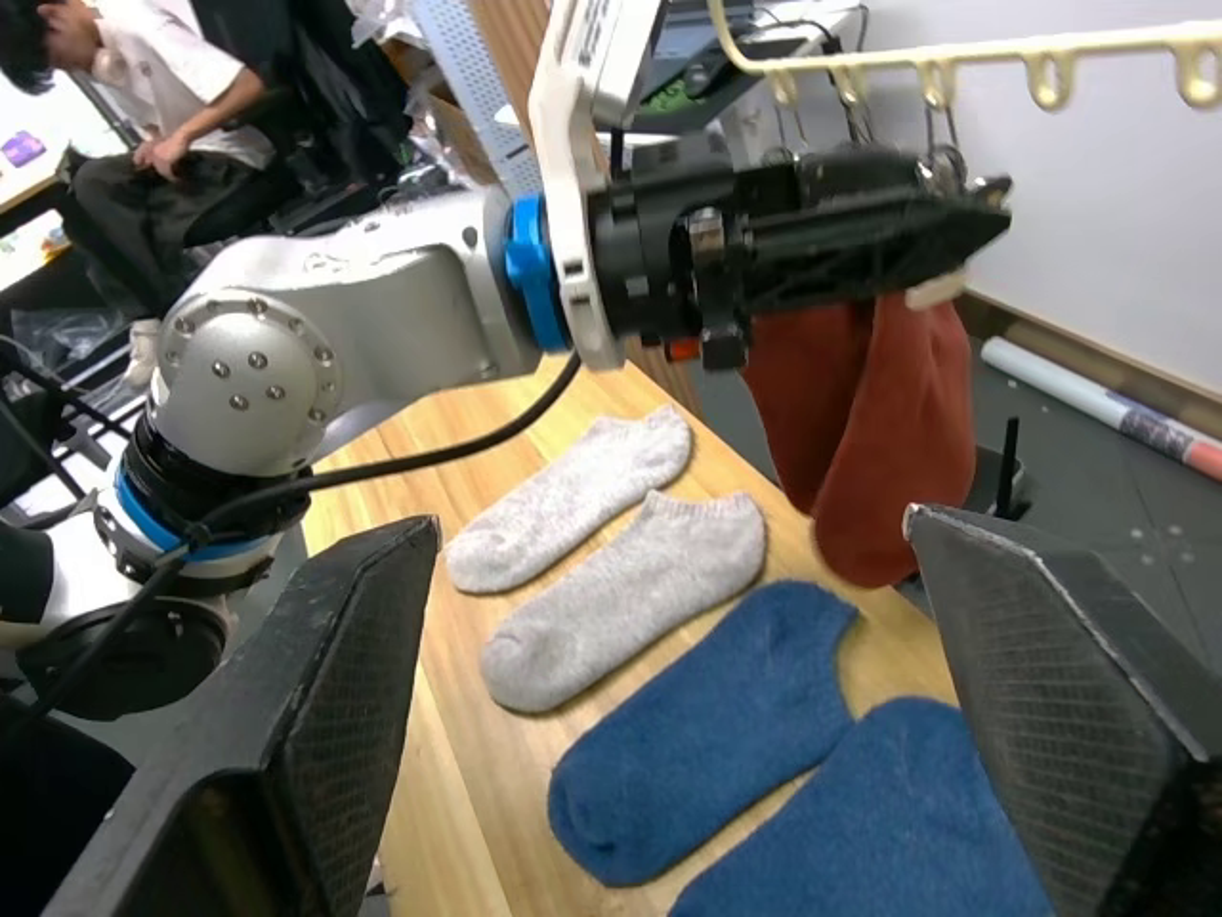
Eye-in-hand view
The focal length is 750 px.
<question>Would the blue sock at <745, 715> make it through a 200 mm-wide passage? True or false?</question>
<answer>true</answer>
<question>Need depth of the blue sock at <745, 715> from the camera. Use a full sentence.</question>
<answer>Measured from the camera, the blue sock at <745, 715> is 354 mm away.</answer>
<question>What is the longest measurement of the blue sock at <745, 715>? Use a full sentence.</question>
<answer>The maximum extent of the blue sock at <745, 715> is roughly 172 mm.</answer>
